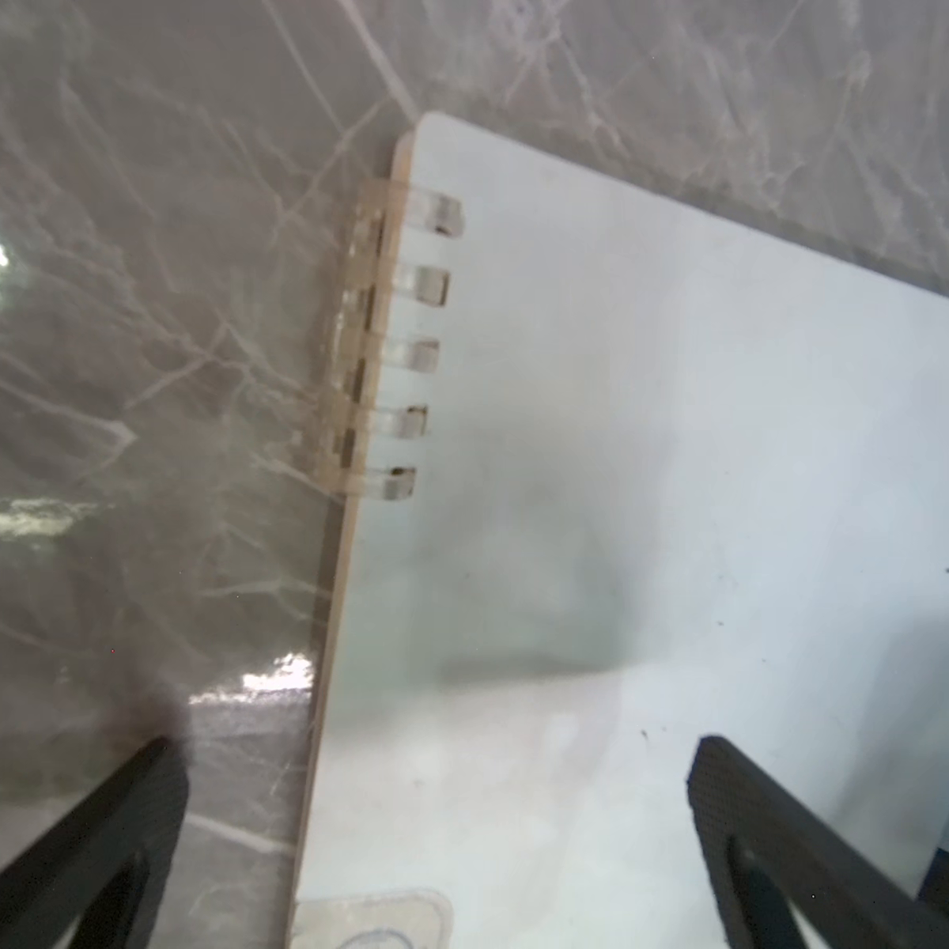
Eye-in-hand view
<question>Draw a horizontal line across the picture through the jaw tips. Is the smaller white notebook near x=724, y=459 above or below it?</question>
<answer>above</answer>
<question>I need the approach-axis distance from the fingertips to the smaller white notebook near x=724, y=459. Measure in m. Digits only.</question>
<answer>0.038</answer>
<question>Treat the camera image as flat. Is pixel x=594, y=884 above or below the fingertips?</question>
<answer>below</answer>
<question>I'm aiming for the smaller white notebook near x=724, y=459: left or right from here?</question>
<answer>right</answer>
